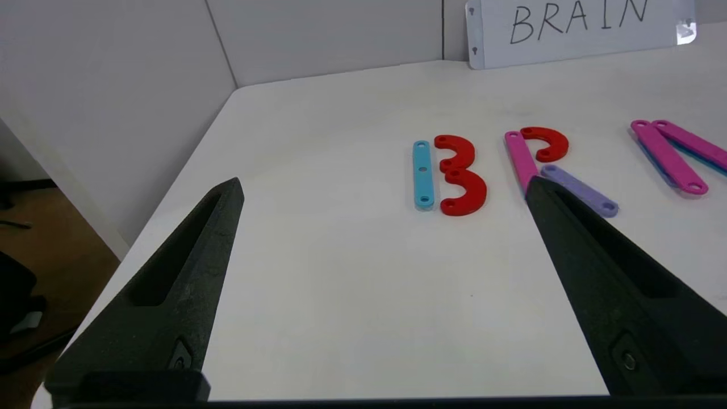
Prompt: distance camera the surface at (401, 361)
Response: 26 centimeters

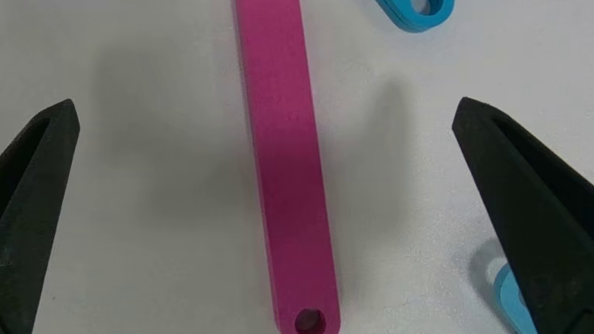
Prompt: distance camera the surface at (124, 148)
Response: 14 centimeters

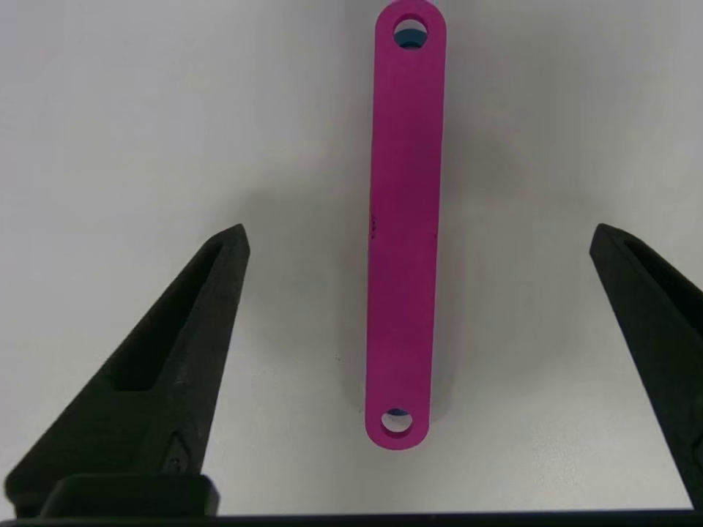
Prompt: distance camera the surface at (550, 450)
Response: 15 centimeters

